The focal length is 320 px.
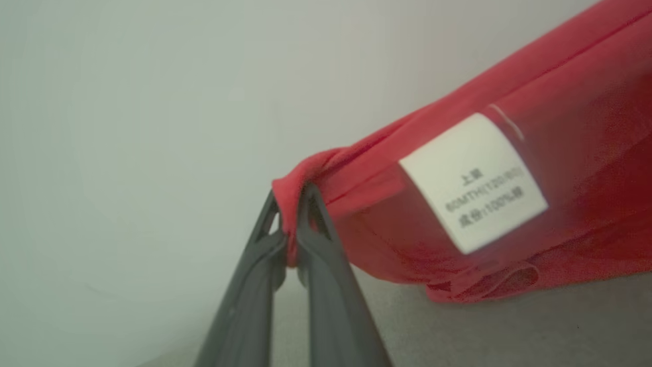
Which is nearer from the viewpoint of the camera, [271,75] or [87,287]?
[271,75]

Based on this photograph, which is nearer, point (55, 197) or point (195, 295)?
point (55, 197)

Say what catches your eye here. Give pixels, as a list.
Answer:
- red garment [598,122]

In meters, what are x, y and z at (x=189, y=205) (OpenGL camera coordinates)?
(-0.165, -0.026, -0.376)

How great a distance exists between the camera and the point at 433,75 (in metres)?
0.37

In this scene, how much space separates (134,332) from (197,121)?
32.1 centimetres

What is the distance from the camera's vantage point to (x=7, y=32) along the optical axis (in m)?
0.29

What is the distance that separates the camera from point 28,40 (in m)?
0.29

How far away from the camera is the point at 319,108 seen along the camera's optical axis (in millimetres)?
362

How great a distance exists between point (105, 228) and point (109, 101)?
157 mm

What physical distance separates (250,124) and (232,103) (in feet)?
0.10

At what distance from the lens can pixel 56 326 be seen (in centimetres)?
39.6

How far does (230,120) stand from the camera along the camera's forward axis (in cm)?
35.1

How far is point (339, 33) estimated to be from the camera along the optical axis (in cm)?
33.8

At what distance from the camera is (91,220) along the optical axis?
360mm

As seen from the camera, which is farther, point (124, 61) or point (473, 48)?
point (473, 48)

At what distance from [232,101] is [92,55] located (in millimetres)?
155

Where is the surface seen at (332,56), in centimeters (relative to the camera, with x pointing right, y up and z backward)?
(0.6, 13.5, -34.4)
